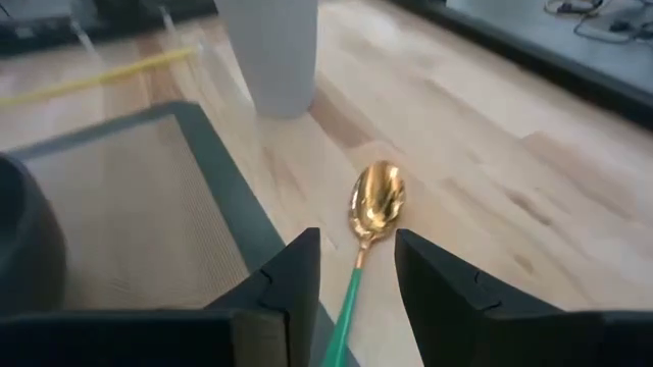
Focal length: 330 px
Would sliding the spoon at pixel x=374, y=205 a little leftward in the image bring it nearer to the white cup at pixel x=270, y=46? yes
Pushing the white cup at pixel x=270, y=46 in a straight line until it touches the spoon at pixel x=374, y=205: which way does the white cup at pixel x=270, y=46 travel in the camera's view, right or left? right
